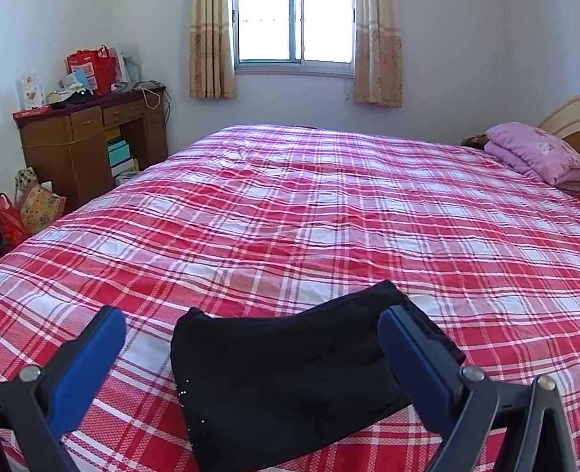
Checking: how far is the spot at pixel (79,430) from my camera right now? (Unit: centimetres)
18.6 cm.
Quick one: depth of the bed @ (359,218)? (Unit: centimetres)
60.9 cm.
I'm trying to figure out how much farther back the spot at pixel (201,58) is than the spot at pixel (216,270). Any idea? (Unit: centimetres)
154.7 cm.
Would the spot at pixel (452,138) be farther from the viewpoint than the spot at pixel (128,296)? Yes or no?
Yes.
